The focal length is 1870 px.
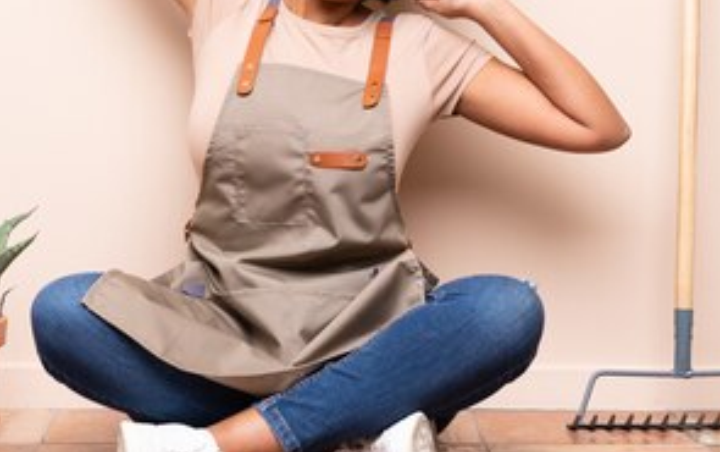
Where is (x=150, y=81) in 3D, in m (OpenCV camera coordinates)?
(-0.32, -0.22, 2.87)

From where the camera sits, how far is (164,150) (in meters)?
2.88

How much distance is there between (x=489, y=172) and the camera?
293 cm

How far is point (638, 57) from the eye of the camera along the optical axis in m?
2.92

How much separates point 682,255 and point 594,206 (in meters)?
0.18

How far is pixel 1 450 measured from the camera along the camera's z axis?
2.61 m

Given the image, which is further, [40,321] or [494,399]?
[494,399]

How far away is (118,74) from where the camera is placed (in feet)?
9.41

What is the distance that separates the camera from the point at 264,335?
2.48 m

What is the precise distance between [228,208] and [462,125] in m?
0.53

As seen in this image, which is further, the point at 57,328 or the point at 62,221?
the point at 62,221

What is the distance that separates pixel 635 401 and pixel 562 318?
0.18 metres

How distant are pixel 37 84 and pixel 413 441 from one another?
0.91 m

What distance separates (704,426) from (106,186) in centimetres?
98

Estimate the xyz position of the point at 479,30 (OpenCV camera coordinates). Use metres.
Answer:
(0.19, -0.31, 2.93)

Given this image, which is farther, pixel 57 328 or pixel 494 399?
pixel 494 399

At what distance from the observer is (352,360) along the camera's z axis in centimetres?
239

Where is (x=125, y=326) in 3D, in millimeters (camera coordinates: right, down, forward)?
(-301, 128, 2422)

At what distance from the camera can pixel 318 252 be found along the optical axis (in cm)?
251

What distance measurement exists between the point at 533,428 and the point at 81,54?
2.91ft

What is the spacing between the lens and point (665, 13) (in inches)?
115
